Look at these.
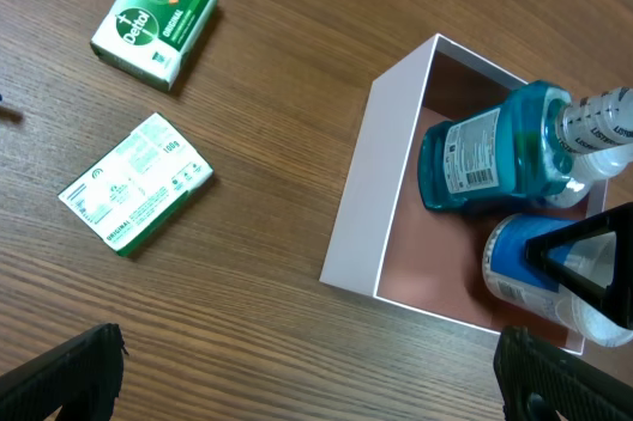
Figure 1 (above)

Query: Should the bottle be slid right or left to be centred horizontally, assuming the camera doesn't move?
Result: left
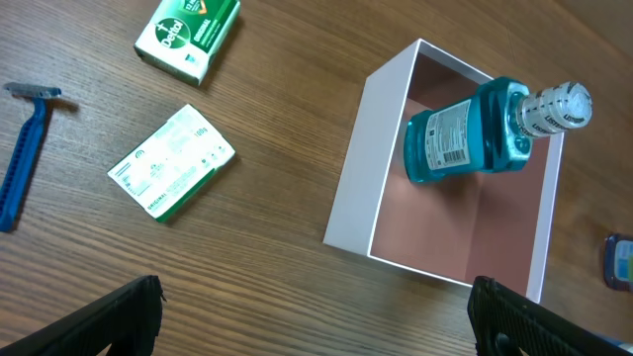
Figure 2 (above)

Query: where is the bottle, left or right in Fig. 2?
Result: right
